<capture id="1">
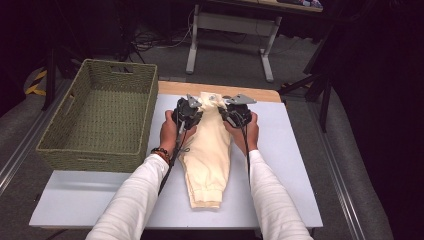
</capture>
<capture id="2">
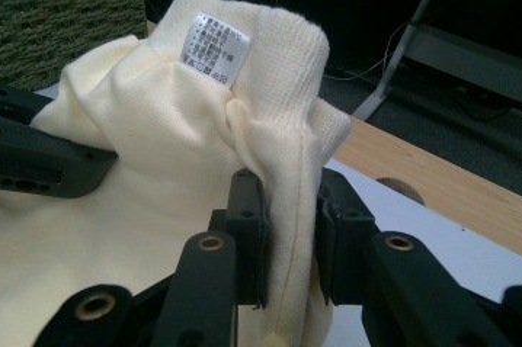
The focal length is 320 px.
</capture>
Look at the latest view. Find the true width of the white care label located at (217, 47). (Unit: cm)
2 cm

